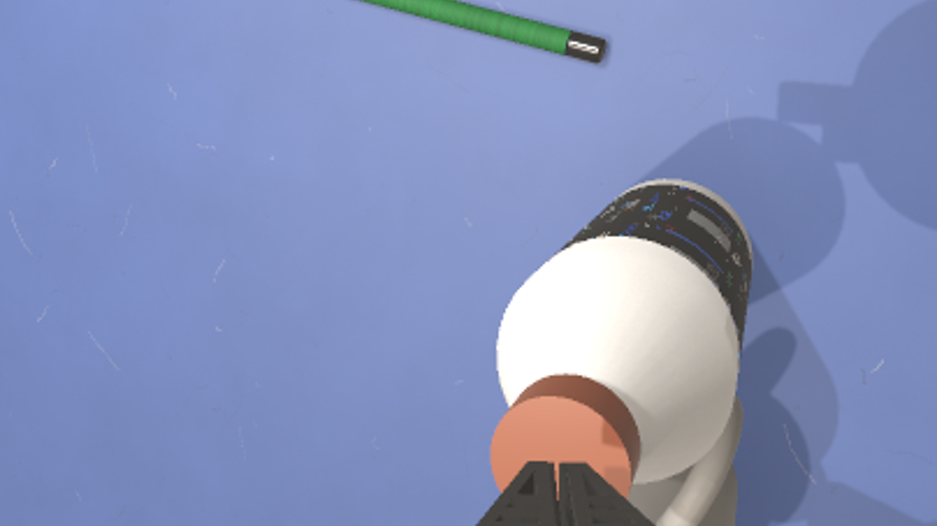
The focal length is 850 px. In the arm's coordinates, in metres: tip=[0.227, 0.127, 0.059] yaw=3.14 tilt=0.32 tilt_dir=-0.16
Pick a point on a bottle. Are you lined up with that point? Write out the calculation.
Bottle: pixel (627, 339)
Going straight down, the gripper lands at: (590, 433)
Error right in the image ≈ 0.002 m
Error up in the image ≈ 0.009 m
Image right, in the arm's axes = (cos(yaw), sin(yaw)) = (cos(3.14), sin(3.14)) = (-1.000, 0.002)
Image up, in the arm's axes = (-sin(yaw), cos(yaw)) = (-0.002, -1.000)
Move = error right * image right + error up * image up = 0.002 * (-1.000, 0.002) + 0.009 * (-0.002, -1.000) = (-0.002, -0.009) m
Goal = tip + move = (0.227, 0.127) + (-0.002, -0.009) = (0.225, 0.118) m
Length of the move = sqrt((-0.002)^2 + (-0.009)^2) = 0.009 m
Lined up (within 0.02 m)? 0.009 < 0.02, so yes
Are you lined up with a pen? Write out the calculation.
Pen: pixel (465, 15)
Going straight down, the gripper lands at: (590, 433)
Error right in the image ≈ -0.093 m
Error up in the image ≈ 0.092 m
Image right, in the arm's axes = (cos(yaw), sin(yaw)) = (cos(3.14), sin(3.14)) = (-1.000, 0.002)
Image up, in the arm's axes = (-sin(yaw), cos(yaw)) = (-0.002, -1.000)
Move = error right * image right + error up * image up = -0.093 * (-1.000, 0.002) + 0.092 * (-0.002, -1.000) = (0.093, -0.092) m
Goal = tip + move = (0.227, 0.127) + (0.093, -0.092) = (0.320, 0.035) m
Length of the move = sqrt(0.093^2 + (-0.092)^2) = 0.131 m
Lined up (within 0.02 m)? 0.131 >= 0.02, so no
